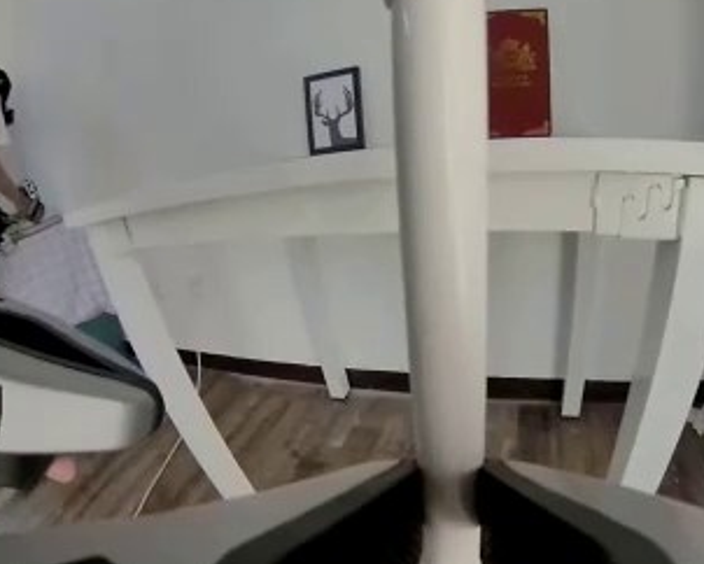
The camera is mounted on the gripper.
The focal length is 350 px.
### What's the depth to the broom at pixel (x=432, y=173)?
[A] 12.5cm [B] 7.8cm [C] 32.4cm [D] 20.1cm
[B]

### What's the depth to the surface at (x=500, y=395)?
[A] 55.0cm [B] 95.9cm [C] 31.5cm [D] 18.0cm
[B]

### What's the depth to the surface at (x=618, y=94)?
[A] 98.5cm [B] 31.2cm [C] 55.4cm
[C]

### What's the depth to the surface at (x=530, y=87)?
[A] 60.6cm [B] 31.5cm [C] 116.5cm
[A]

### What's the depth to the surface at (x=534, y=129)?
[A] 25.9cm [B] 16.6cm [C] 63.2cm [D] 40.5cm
[C]

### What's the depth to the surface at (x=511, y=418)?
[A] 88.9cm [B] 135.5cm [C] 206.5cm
[A]

